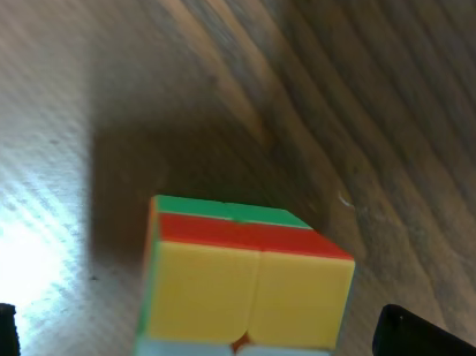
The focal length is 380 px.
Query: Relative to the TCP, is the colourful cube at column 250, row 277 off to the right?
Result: yes
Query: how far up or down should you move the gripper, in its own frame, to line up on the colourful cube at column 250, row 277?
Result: 16 millimetres up
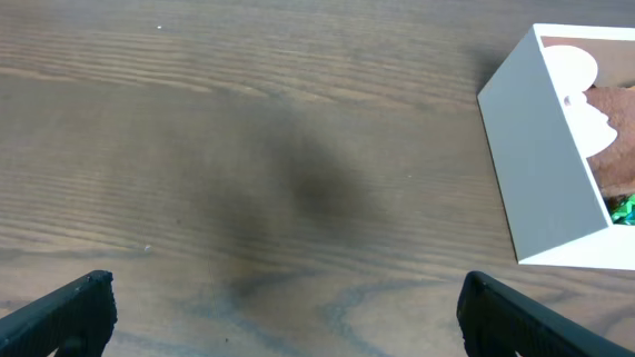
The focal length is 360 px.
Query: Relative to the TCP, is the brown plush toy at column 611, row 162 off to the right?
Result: yes
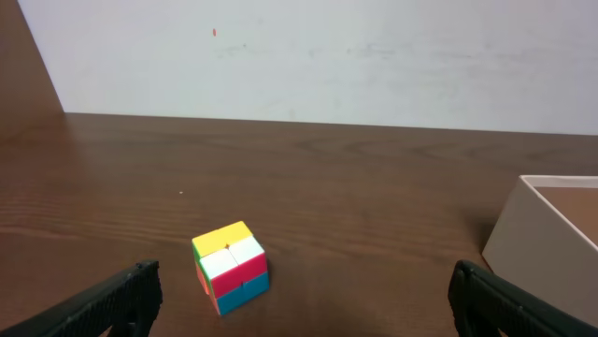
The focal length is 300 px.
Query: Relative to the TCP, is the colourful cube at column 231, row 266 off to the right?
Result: no
